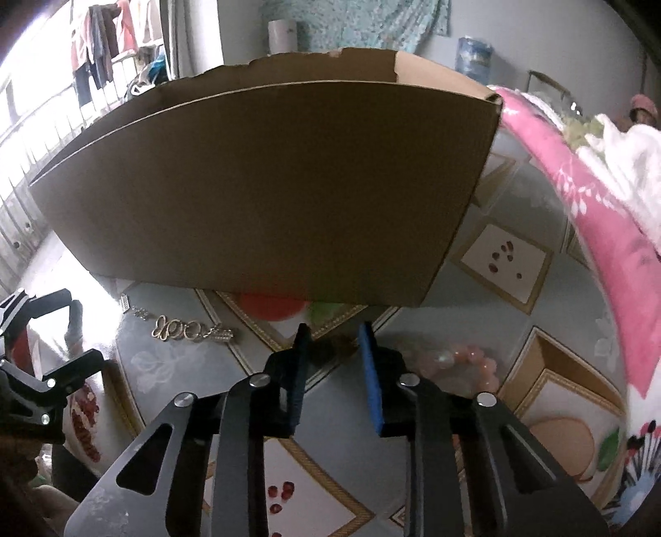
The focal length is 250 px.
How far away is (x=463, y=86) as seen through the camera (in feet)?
0.208

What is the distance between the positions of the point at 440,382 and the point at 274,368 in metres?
0.081

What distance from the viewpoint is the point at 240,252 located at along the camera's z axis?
0.361 feet

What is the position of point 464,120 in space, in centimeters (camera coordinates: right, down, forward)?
(3.4, -4.0, 5.3)

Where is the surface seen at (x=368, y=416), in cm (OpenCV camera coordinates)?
(1.4, 6.8, 10.5)

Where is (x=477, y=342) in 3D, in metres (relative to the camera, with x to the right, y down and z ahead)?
(0.078, 0.039, 0.123)

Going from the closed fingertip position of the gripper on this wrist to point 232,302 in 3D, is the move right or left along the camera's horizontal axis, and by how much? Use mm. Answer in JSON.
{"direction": "left", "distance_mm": 65}

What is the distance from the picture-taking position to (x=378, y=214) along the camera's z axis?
85 mm

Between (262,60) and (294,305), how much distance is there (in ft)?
0.839

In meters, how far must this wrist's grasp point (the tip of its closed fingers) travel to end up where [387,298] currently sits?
0.034

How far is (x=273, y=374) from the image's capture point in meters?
0.083

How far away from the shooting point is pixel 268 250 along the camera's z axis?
107mm

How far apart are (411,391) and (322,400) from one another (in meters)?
0.054

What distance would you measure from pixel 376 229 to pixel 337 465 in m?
0.104

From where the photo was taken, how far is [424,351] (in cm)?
12.4

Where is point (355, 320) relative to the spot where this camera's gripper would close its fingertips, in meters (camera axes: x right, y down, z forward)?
(0.008, -0.010, 0.008)

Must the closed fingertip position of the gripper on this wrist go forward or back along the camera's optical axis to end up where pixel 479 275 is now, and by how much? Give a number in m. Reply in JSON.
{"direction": "forward", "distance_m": 0.021}

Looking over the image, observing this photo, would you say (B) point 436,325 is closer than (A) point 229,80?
Yes

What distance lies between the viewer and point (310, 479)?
0.086 m

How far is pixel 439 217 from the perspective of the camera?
0.084 metres

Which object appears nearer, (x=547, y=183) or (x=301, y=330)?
(x=301, y=330)

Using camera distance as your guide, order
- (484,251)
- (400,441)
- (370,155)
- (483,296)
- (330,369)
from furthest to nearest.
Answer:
(484,251) → (483,296) → (330,369) → (400,441) → (370,155)

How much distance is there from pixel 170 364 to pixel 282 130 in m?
0.137

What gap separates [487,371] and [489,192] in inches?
6.81

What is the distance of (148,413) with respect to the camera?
97mm

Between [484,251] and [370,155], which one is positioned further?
[484,251]

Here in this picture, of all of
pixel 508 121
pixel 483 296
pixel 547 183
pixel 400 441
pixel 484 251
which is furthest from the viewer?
pixel 508 121
